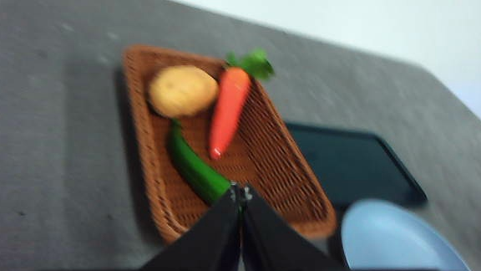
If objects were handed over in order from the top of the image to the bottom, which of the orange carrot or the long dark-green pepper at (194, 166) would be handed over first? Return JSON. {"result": "the orange carrot"}
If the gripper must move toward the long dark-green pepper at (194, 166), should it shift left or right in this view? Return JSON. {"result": "left"}
